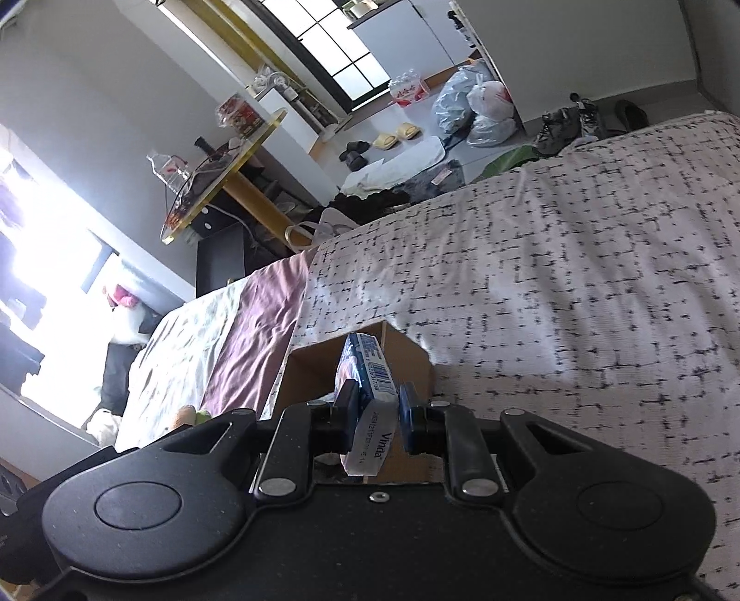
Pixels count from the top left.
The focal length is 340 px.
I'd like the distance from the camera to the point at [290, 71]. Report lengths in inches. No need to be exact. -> 102
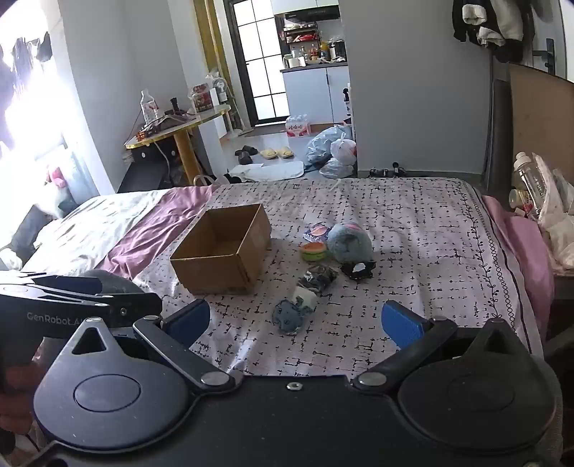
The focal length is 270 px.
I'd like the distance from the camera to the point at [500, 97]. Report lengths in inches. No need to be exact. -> 22
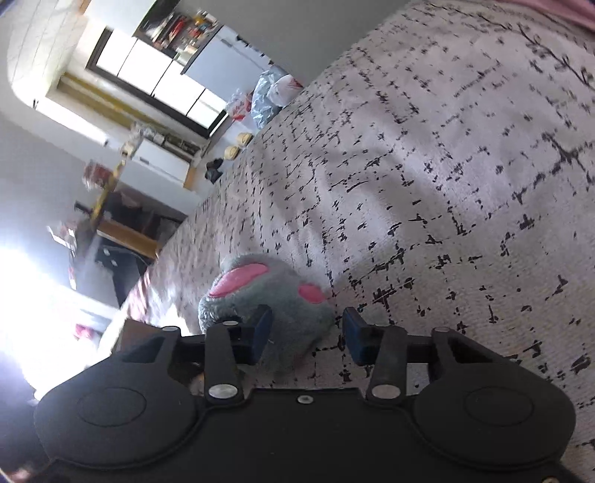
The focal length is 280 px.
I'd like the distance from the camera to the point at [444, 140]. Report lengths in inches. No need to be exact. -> 7
